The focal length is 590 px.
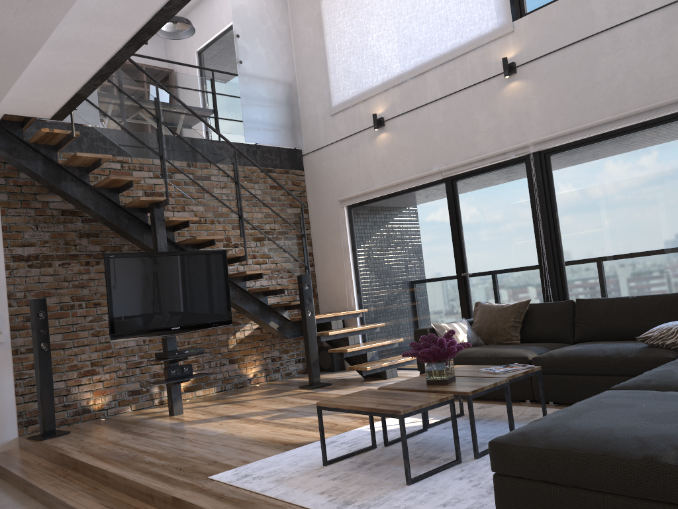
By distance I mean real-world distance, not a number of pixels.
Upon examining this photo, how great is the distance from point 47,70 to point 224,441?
282 cm

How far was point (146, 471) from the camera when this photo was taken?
3.57m

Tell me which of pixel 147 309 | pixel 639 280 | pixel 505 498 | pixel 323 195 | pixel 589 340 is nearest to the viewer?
pixel 505 498

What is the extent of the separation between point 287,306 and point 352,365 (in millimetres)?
1009

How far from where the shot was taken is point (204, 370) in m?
6.58

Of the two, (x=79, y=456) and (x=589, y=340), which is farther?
(x=589, y=340)

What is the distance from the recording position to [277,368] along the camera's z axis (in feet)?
23.7

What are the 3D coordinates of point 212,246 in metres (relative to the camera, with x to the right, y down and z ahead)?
(-1.47, -0.19, 6.83)

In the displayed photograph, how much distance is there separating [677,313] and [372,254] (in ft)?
11.9

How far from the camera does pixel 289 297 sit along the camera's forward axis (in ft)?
24.6

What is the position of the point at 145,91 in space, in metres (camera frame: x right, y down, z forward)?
(-1.79, -1.59, 5.46)

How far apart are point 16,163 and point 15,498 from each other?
109 inches

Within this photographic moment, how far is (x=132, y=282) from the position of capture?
5172 mm

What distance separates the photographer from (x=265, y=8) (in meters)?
7.71

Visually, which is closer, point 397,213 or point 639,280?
point 639,280

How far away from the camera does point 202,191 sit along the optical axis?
5732 mm

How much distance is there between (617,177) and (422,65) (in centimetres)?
243

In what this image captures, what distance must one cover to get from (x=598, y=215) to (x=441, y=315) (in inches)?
78.0

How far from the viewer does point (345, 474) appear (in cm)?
304

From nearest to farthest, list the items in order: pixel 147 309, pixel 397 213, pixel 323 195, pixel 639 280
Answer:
pixel 639 280 < pixel 147 309 < pixel 397 213 < pixel 323 195

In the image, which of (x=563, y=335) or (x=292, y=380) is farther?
(x=292, y=380)

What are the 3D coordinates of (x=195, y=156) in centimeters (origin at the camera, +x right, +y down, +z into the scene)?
(-140, -105, 572)

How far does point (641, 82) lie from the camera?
4.70m
